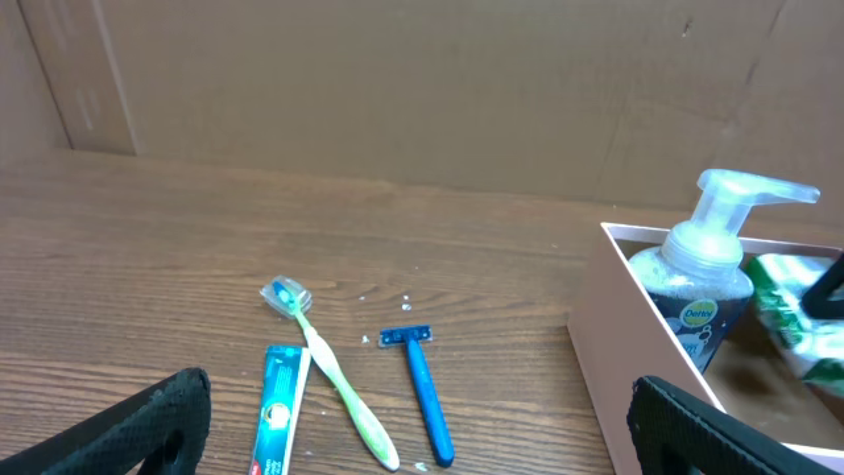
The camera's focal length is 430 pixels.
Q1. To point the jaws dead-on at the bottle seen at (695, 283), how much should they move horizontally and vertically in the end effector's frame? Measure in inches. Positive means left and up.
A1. (-6.8, -2.8)

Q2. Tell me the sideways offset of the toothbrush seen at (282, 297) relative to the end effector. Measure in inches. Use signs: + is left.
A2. +4.5

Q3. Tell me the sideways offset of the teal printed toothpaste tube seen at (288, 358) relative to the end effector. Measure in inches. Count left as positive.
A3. +3.8

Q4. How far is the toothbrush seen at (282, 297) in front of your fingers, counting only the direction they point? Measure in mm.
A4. 220

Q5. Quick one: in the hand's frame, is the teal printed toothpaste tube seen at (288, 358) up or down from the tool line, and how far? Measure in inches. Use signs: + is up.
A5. -5.4

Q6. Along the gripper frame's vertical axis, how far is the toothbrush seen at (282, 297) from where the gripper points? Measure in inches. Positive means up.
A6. -4.8

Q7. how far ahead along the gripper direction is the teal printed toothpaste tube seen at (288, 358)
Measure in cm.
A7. 16.4

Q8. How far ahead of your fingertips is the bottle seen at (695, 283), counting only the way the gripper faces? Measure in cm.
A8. 15.8

